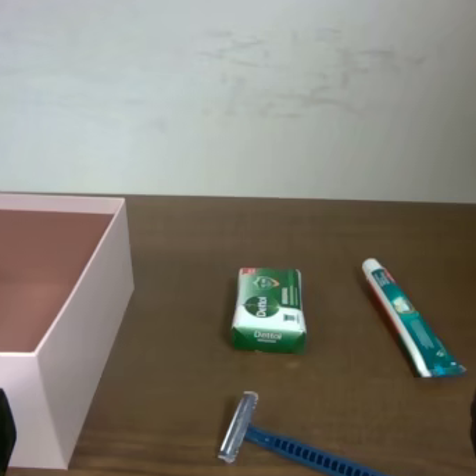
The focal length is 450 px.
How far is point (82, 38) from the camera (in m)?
0.53
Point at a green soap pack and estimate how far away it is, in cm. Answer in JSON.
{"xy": [269, 319], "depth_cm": 34.9}
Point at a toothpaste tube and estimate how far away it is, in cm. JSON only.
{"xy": [436, 365], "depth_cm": 33.3}
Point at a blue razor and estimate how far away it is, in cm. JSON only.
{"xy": [315, 458], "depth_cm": 26.8}
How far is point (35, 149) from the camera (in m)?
0.60
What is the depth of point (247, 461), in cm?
27.2
